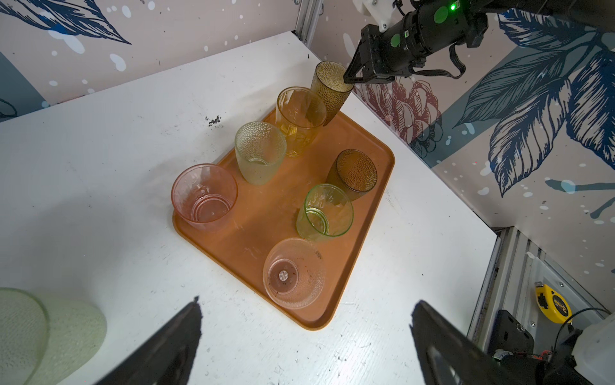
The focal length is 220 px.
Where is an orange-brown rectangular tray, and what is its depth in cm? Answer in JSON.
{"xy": [266, 210], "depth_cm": 35.4}
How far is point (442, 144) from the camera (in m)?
0.535
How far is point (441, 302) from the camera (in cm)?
38.3
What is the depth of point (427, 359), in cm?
8.4
